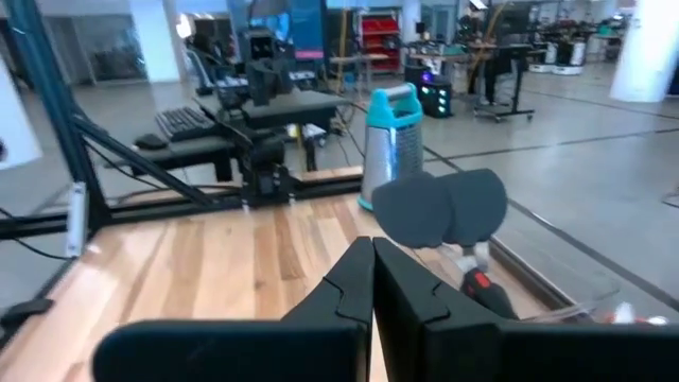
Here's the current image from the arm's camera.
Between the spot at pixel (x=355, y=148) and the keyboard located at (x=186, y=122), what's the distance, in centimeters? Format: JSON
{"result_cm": 265.0}

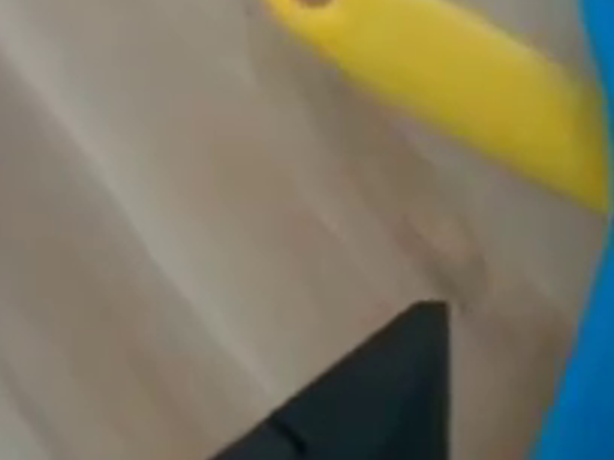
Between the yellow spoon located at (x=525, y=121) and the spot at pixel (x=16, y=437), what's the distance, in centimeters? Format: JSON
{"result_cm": 9.9}

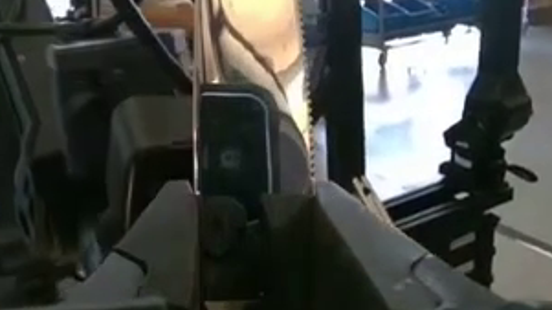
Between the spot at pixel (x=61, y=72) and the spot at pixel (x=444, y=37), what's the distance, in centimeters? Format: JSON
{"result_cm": 480.0}

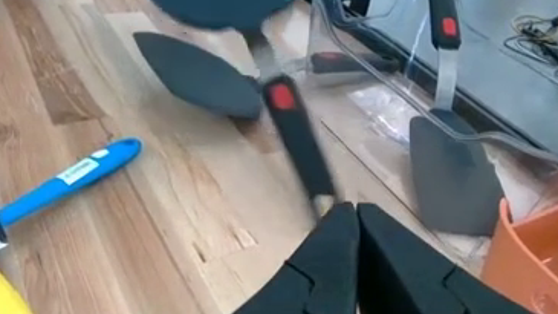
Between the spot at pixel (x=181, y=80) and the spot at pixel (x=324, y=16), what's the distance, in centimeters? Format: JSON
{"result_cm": 13.2}

